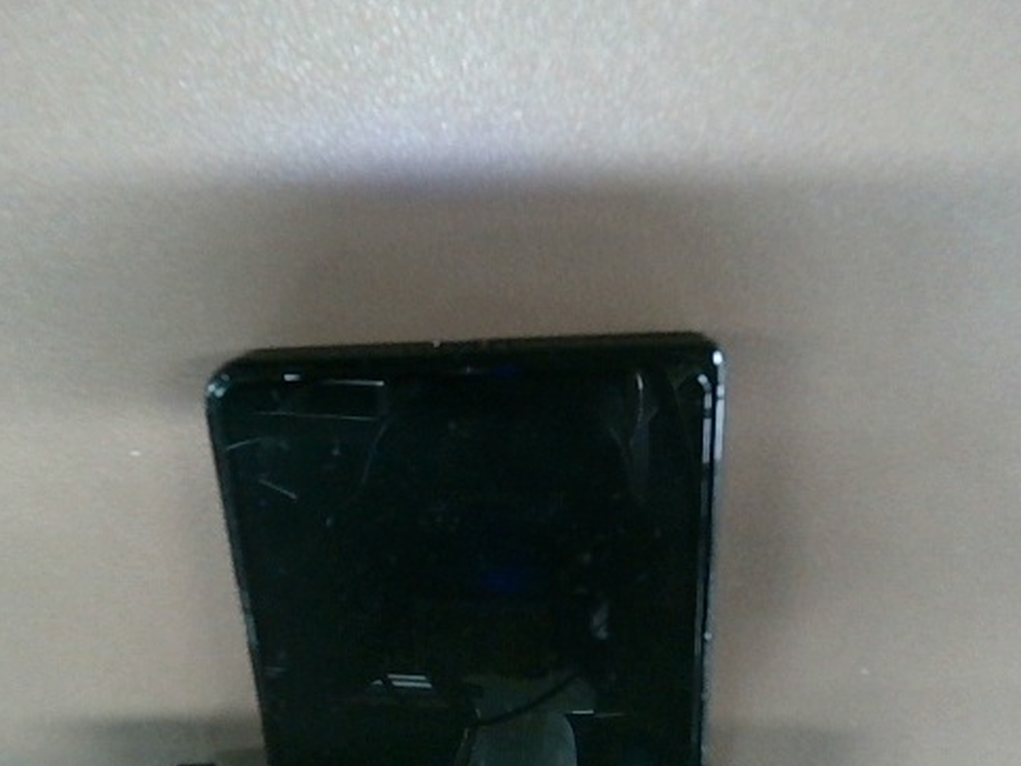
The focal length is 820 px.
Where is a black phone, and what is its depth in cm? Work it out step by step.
Pixel: (470, 522)
Opposite edges: (253, 663), (702, 663)
Size in pixels = 702 - 253 = 449 px
Real size ≈ 6.9 cm
Depth = focal length * real size / size in pixels = 820 * 6.9 / 449 = 12.6 cm
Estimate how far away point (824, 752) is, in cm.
14.3
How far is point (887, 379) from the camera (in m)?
0.118
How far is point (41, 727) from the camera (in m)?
0.143
